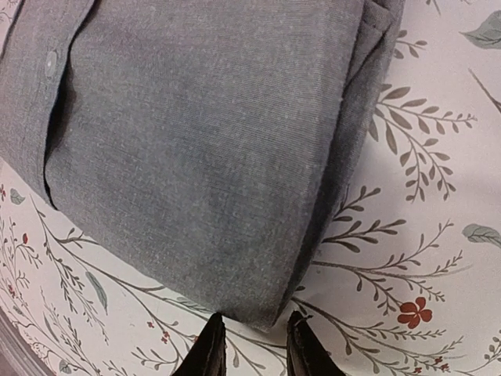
What distance is the grey cloth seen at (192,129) from the camera at? Roughly is fine.
-> 3 in.
Work out how much the end effector should move sideways and vertically to point at the grey cloth.
[A] 1 in left; 3 in down
[B] 1 in right; 3 in up
[C] 1 in left; 3 in up
[D] 1 in right; 3 in down
-> C
